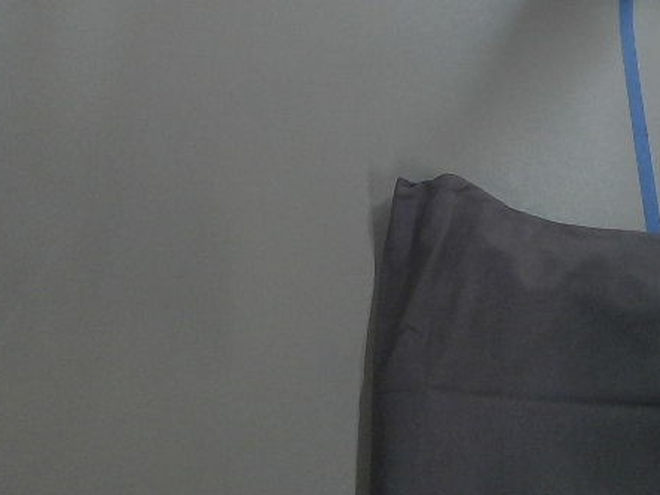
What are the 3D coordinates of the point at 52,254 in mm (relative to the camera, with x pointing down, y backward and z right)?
(3, -333, -128)

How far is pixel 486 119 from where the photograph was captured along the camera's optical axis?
39.5cm

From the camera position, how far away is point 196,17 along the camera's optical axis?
388 millimetres

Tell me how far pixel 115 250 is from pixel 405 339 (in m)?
0.15

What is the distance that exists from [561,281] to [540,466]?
97 millimetres

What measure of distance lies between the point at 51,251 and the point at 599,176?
297 mm

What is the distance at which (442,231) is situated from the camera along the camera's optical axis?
0.37m

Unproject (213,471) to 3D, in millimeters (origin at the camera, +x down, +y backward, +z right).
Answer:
(98, -311, -50)

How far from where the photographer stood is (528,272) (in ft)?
1.20

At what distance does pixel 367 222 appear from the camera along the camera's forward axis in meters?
0.36

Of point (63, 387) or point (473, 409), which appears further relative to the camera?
point (473, 409)

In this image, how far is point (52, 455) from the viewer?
11.99 inches

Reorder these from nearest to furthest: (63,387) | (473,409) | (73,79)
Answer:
(63,387) → (473,409) → (73,79)

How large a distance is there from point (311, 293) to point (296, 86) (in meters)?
0.12

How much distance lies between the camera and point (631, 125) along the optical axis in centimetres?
41.0

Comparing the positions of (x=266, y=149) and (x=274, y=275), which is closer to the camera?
(x=274, y=275)

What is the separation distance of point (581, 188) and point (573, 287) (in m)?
0.06

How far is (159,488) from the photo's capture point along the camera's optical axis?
12.05 inches

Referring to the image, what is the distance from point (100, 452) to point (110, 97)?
17.5 cm

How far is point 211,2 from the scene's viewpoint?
1.289ft

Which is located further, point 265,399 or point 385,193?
point 385,193

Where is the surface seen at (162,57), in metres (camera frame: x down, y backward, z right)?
(-0.102, -0.376, -0.090)

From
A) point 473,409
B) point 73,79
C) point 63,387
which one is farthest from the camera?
point 73,79
